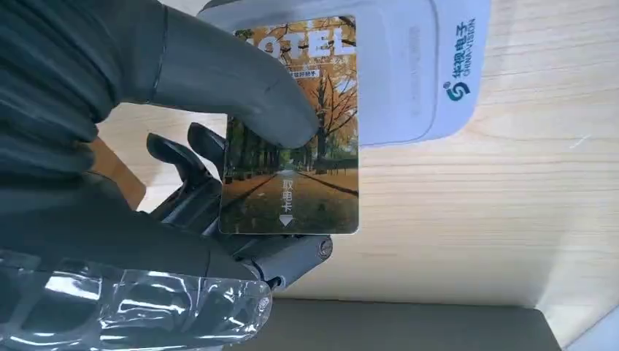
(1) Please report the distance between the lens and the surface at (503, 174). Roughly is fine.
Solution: 9 in
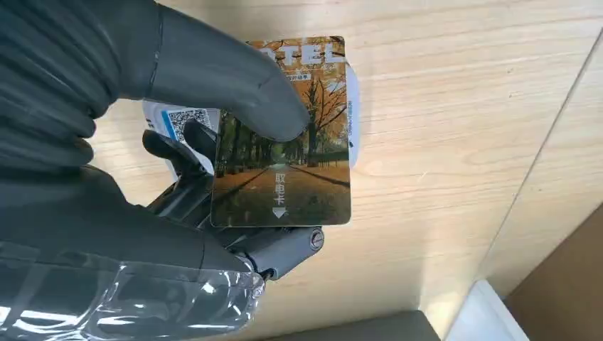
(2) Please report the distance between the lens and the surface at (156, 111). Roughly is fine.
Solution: 7 in
